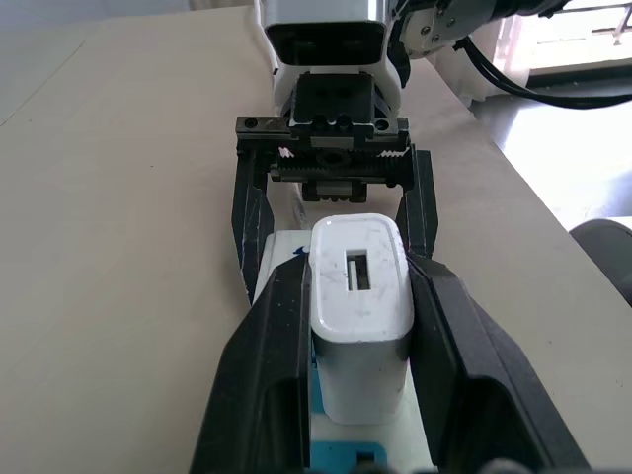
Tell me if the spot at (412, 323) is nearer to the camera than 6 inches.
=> yep
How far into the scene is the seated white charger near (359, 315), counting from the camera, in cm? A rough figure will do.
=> approximately 8 centimetres
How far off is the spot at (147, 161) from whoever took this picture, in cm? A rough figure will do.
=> approximately 24 centimetres
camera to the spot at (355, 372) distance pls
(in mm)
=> approximately 86 millimetres
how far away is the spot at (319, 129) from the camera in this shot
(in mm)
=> approximately 145 millimetres
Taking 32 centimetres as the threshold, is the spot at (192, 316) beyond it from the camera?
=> nope
